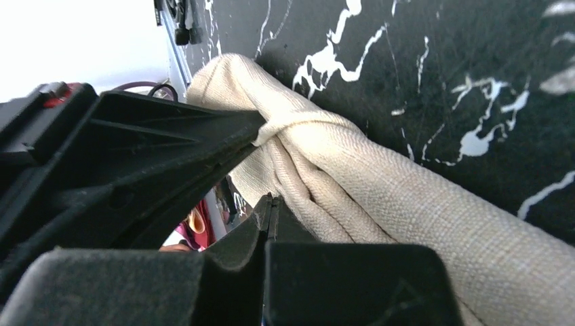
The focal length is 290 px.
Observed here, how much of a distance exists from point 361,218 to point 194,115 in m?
0.099

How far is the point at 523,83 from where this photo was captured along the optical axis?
0.182 feet

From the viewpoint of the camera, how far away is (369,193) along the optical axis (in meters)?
0.085

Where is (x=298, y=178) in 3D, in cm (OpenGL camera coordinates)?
(0.4, -0.5, -12.3)

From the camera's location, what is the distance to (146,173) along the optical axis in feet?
0.361

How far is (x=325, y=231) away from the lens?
102mm

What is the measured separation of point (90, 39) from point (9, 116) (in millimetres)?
498

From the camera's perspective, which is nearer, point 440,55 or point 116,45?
point 440,55

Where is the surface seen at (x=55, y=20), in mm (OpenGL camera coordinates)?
(-360, 225, -450)

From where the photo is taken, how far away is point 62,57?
51.0 cm

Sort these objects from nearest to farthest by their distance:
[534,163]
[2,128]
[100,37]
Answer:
[534,163], [2,128], [100,37]

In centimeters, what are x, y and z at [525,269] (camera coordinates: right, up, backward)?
(4.3, -1.9, -5.3)

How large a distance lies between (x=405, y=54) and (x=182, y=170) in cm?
9.2

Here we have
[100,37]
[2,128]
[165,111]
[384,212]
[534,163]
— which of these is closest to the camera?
[534,163]

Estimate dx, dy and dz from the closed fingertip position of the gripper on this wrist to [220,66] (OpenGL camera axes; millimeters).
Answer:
(-29, 71, -9)

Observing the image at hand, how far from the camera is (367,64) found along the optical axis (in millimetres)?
92

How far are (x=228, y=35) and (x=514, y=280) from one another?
209 mm

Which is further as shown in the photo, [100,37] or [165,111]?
[100,37]

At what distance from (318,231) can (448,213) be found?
4.8cm

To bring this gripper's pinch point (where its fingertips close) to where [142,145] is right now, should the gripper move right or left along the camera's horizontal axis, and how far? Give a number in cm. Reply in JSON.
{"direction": "left", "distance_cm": 5.7}

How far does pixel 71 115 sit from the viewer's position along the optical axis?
0.121m

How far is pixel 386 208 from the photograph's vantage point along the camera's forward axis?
3.17 inches

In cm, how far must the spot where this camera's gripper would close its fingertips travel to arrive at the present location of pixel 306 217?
4.1

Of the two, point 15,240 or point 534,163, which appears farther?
point 15,240

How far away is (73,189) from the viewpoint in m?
0.108

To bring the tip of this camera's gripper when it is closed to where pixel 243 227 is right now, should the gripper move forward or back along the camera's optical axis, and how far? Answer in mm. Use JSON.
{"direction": "back", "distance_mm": 51}

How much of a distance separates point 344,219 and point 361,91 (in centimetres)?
4.3
